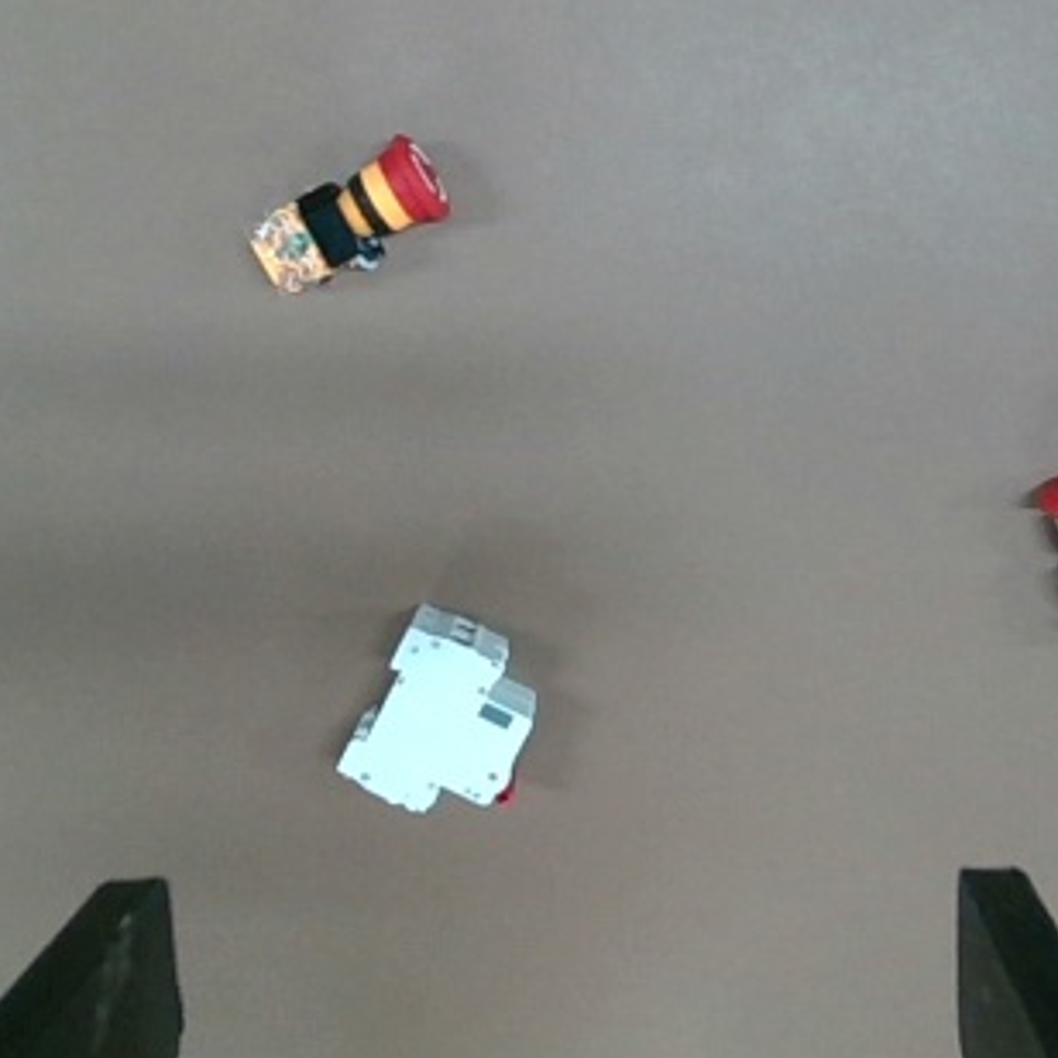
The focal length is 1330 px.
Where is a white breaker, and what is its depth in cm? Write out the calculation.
Pixel: (451, 726)
Opposite edges: (406, 810), (495, 632)
Size in pixels = √((495 − 406)² + (810 − 632)²) = 199 px
True size ≈ 8.4 cm
Depth = focal length × true size / size in pixels = 1330 × 8.4 / 199 = 56.1 cm
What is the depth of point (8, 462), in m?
0.578
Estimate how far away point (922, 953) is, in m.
0.627
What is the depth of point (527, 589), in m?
0.594
